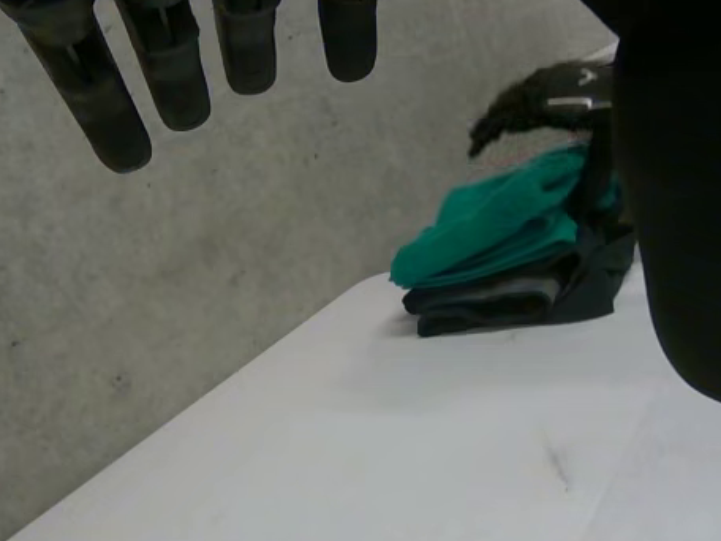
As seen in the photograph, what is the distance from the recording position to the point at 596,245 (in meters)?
0.586

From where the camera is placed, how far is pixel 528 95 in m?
0.578

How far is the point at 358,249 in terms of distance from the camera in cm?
102.1

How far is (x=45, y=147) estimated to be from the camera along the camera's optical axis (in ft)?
2.232

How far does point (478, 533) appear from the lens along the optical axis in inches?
14.18

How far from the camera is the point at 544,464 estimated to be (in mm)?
398

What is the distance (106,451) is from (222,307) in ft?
0.746

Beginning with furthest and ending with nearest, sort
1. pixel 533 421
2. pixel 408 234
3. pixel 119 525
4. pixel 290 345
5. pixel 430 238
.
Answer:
pixel 408 234, pixel 290 345, pixel 430 238, pixel 119 525, pixel 533 421

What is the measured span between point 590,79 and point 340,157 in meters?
0.507

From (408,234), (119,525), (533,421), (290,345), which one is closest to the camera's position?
(533,421)

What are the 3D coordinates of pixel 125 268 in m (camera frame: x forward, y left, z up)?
(0.731, 0.276, 0.002)

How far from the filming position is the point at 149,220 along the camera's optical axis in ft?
2.492

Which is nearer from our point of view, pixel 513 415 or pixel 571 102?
pixel 513 415

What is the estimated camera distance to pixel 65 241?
26.98 inches

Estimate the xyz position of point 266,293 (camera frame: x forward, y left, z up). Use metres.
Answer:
(0.878, 0.132, -0.033)

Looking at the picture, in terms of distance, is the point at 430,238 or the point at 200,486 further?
the point at 430,238

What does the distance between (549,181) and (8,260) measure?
54.3 cm

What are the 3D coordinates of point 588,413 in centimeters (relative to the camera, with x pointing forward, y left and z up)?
(43.2, -16.2, -10.1)

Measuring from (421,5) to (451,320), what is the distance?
2.598 ft

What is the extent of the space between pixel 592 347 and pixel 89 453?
0.538 metres

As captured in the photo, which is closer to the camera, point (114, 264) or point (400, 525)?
point (400, 525)

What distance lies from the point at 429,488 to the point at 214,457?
0.847 feet

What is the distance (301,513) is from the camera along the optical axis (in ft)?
1.467
